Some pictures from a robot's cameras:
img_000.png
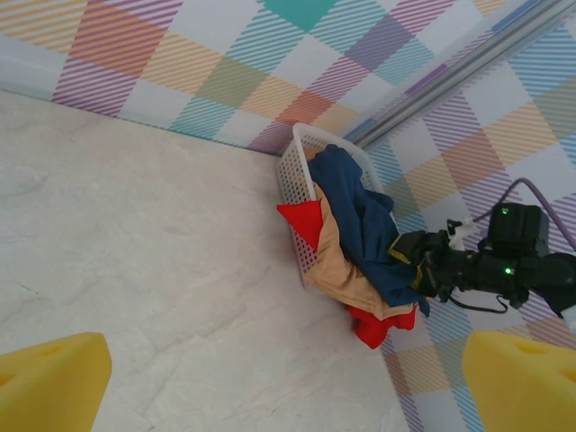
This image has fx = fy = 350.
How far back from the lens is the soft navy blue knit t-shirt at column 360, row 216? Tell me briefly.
Close to 0.614 meters.
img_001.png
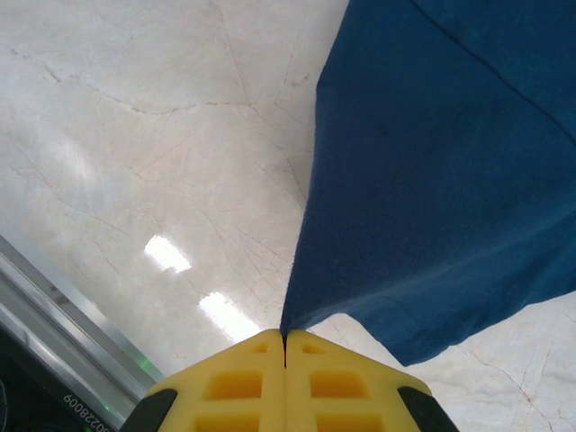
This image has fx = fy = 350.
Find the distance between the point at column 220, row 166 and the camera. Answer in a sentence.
I'd estimate 0.198 meters.
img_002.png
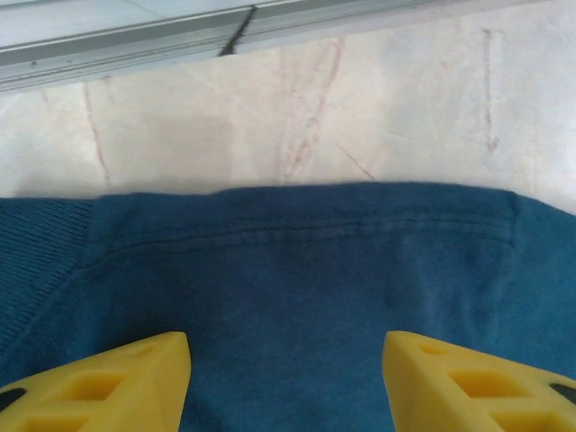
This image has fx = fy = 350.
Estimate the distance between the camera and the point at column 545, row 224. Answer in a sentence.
It's roughly 0.123 meters from the lens.
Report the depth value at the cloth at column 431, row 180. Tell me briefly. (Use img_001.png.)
Somewhere near 0.189 meters.
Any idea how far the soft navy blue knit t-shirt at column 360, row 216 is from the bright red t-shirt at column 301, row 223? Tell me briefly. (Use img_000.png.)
0.108 meters or so.
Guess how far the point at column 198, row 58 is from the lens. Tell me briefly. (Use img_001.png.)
Close to 0.192 meters.
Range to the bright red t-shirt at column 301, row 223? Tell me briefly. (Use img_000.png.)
Looks like 0.585 meters.
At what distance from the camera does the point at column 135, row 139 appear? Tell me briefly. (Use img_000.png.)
0.537 meters or so.
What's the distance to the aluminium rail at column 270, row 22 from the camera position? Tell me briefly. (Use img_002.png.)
Maybe 0.093 meters.
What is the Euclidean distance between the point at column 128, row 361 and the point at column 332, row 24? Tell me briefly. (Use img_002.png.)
Around 0.098 meters, point to point.
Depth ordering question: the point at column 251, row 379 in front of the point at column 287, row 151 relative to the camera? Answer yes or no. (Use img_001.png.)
Yes
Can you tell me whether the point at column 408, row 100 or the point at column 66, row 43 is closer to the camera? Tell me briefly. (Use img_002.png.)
Looks like the point at column 66, row 43.
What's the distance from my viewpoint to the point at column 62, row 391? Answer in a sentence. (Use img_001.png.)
Its depth is about 0.212 meters.
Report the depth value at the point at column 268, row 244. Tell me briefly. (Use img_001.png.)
Around 0.202 meters.
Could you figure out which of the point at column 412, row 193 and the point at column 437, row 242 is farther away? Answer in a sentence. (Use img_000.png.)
It's the point at column 412, row 193.
